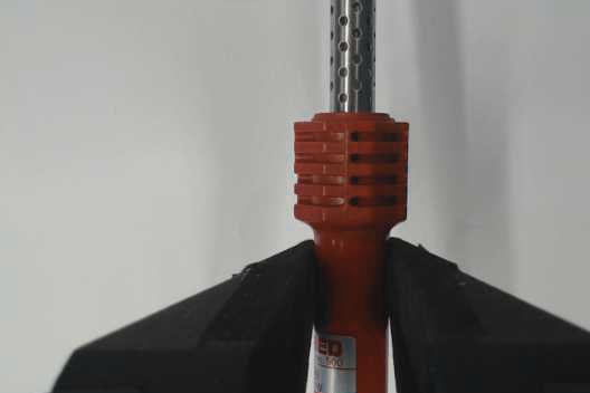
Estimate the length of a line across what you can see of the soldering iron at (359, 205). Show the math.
Actual size ~ 2.4 cm
Opposite edges: (294, 205), (406, 205)
Apparent size = 406 - 294 = 112 px
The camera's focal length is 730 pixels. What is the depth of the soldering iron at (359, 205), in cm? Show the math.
Depth = focal length * actual size / apparent size = 730 * 2.4 / 112 = 15.6 cm
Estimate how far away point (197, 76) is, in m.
0.197
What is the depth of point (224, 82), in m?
0.199
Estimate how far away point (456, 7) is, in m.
0.201
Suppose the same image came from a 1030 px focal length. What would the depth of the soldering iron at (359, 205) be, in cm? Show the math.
Depth = focal length * actual size / apparent size = 1030 * 2.4 / 112 = 22.1 cm
